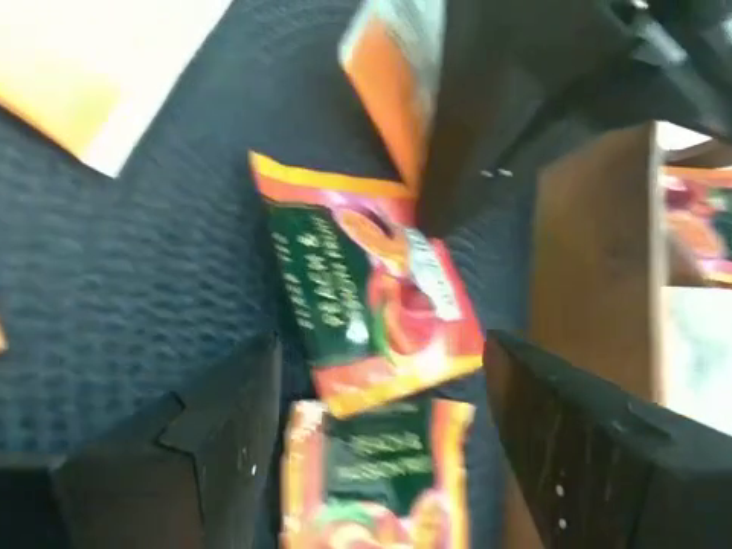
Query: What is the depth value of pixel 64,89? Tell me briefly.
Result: Relative to the camera, pixel 64,89 sits at a depth of 9.4cm.
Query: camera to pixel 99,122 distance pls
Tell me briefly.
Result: Pixel 99,122 lies at roughly 9.8cm from the camera.
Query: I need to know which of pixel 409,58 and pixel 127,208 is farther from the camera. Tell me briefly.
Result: Comparing how far pixel 409,58 and pixel 127,208 are from the camera, the farther is pixel 409,58.
